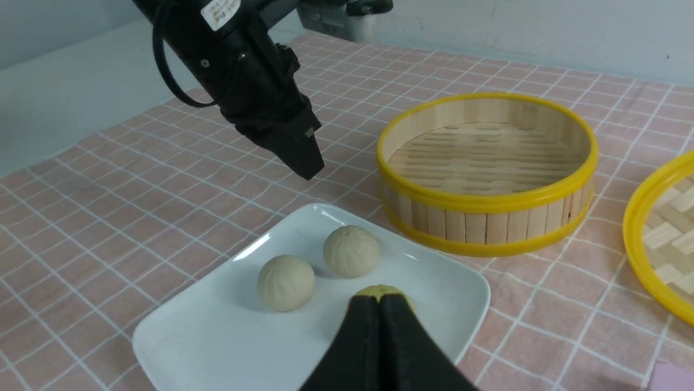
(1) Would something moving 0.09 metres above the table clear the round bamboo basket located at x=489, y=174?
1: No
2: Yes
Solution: 2
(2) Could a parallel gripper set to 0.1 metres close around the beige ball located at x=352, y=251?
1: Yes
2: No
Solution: 1
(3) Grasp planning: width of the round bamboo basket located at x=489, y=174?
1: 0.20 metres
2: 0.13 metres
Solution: 1
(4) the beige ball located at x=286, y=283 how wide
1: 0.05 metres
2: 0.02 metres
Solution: 1
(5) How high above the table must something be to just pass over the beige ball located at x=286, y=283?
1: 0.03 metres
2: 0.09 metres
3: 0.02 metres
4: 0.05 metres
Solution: 4
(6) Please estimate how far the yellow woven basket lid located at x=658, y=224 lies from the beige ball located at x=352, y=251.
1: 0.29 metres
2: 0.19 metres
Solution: 1
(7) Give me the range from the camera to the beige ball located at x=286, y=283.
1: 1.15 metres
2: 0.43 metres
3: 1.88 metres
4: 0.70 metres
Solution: 2
